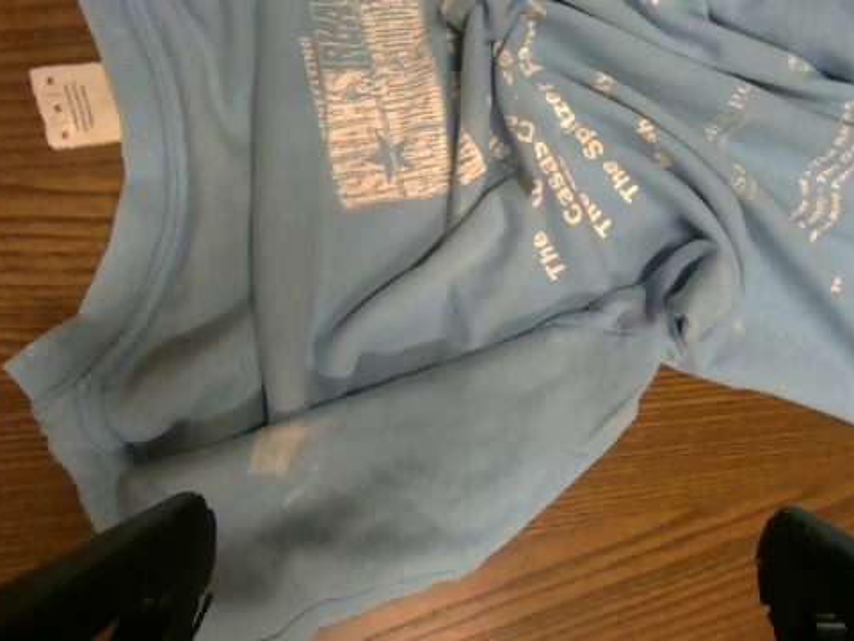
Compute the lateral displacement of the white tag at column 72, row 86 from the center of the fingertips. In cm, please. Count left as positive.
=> +14.2
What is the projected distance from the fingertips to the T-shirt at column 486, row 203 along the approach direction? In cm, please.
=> 16.5
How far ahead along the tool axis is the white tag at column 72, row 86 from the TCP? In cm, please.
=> 13.8
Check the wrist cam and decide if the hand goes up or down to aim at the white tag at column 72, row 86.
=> up
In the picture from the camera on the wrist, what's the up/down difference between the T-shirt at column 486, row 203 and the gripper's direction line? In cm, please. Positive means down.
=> -1.1
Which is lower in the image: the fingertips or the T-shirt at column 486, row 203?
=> the fingertips
